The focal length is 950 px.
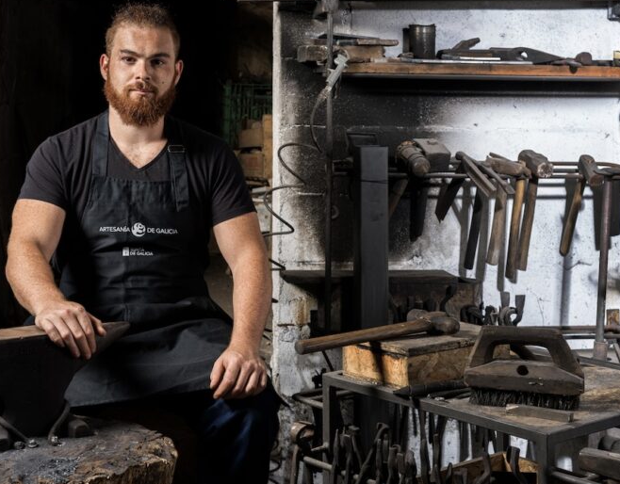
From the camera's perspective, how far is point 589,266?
426cm

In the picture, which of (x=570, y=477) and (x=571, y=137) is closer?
(x=570, y=477)

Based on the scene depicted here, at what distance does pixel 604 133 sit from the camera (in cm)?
421

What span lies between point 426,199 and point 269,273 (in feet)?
4.15

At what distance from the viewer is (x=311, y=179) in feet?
13.5

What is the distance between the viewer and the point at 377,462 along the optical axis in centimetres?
258

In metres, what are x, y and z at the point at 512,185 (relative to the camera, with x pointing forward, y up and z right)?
(4.11, 0.24, 0.88)

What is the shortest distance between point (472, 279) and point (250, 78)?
624 centimetres

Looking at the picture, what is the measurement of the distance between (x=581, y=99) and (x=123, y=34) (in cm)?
213

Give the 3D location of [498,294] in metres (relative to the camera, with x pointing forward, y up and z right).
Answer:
(4.25, -0.23, 0.85)

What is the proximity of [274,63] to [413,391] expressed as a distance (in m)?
2.05

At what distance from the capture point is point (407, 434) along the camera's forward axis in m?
3.54

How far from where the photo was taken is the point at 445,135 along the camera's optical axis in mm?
4123

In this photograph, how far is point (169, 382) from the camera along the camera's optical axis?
2772mm

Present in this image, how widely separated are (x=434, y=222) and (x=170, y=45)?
158 cm

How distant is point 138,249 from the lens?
9.66 feet

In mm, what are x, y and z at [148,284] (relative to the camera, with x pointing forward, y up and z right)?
(2945, -133, -502)

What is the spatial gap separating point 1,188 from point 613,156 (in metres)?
4.29

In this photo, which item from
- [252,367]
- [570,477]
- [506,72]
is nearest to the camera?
[570,477]

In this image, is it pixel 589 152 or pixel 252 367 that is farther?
pixel 589 152

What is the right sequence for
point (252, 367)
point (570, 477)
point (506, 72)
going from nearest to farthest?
point (570, 477)
point (252, 367)
point (506, 72)

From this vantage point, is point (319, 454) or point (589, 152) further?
point (589, 152)

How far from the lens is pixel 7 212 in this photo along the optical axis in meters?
6.89
